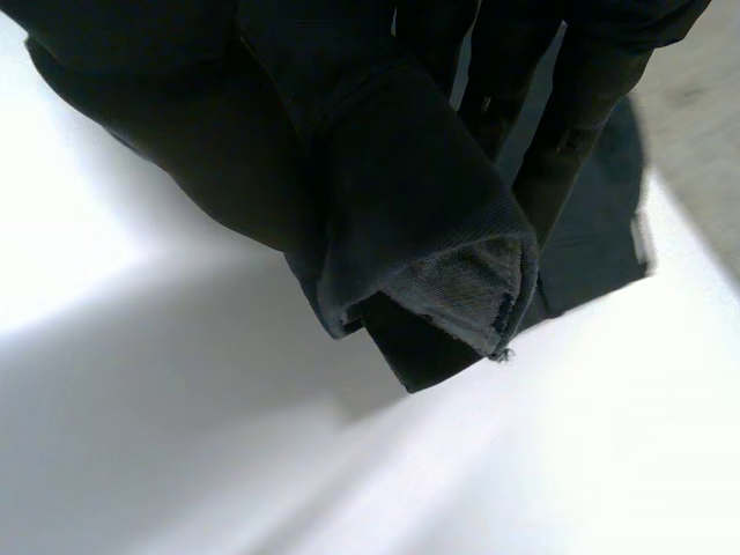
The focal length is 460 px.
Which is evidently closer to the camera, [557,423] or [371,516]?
[371,516]

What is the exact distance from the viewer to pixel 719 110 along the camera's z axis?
510mm

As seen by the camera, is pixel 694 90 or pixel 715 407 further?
pixel 694 90

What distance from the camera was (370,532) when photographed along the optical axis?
0.703 feet

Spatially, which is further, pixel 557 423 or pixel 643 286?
pixel 643 286

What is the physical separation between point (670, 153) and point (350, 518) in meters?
0.579

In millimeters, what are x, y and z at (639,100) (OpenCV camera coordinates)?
(340, -216, 559)

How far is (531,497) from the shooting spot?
0.258m

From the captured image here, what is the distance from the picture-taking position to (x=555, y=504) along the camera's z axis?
10.43 inches

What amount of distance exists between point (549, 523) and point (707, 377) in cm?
25.7

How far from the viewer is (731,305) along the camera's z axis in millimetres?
523

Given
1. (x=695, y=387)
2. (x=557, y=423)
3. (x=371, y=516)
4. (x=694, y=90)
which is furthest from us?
(x=694, y=90)

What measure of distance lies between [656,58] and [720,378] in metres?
0.372

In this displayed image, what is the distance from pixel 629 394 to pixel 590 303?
0.235 ft

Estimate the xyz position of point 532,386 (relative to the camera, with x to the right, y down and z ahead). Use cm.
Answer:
(10.4, 7.0, 28.3)

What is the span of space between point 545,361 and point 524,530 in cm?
10.2

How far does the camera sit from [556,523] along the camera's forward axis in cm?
26.3

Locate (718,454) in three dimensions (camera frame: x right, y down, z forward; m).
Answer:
(0.280, 0.144, 0.359)

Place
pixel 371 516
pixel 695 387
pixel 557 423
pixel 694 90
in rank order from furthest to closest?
pixel 694 90 → pixel 695 387 → pixel 557 423 → pixel 371 516

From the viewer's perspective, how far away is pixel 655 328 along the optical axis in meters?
0.395

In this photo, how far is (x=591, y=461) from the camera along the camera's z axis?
286mm

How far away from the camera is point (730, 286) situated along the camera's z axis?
1.799 feet

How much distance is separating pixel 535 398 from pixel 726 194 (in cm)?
44.0
